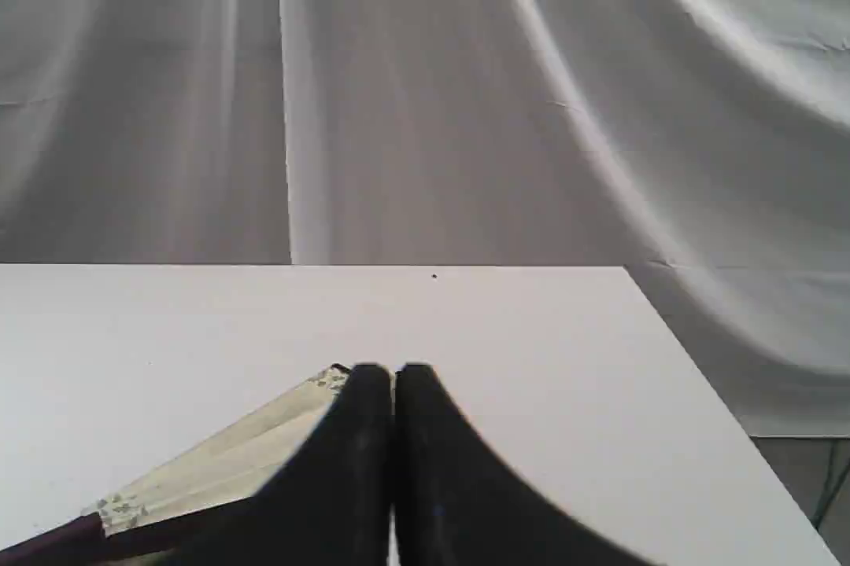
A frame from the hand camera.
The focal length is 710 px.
[request] How far from the tips of my gripper is the fan at 224,464?
1) 336mm 2) 160mm 3) 232mm 4) 110mm
[reply] 1)
